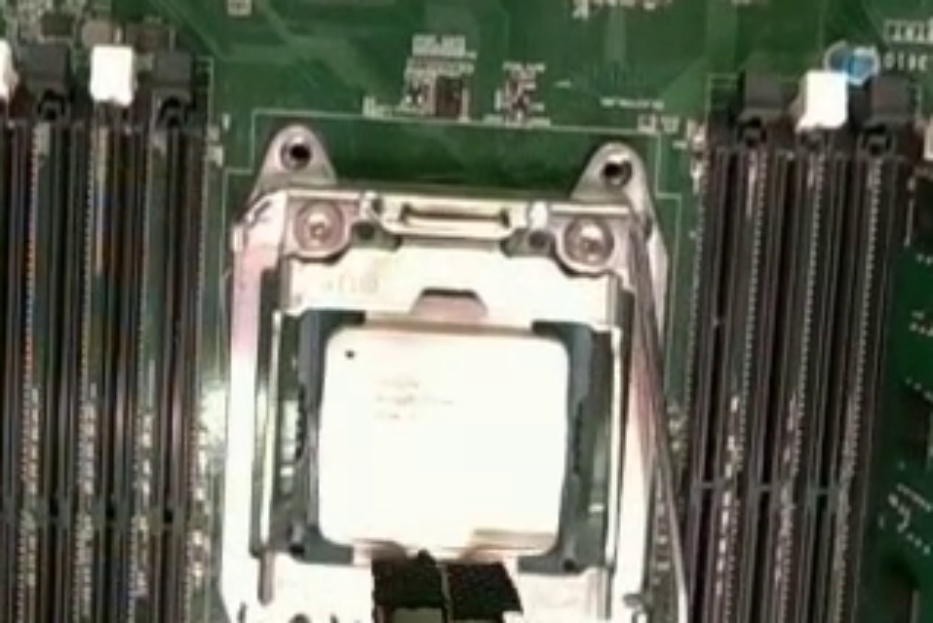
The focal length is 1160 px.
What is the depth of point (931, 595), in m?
0.180
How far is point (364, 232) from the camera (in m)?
0.199
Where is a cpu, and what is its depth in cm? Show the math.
Location: (437, 434)
Edge pixels: (318, 437), (569, 446)
Size in the image = √((569 − 318)² + (446 − 437)²) = 251 px
Physical size ≈ 4.3 cm
Distance from the camera = focal length × physical size ÷ size in the image = 1160 × 4.3 ÷ 251 = 19.9 cm
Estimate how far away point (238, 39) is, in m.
0.203
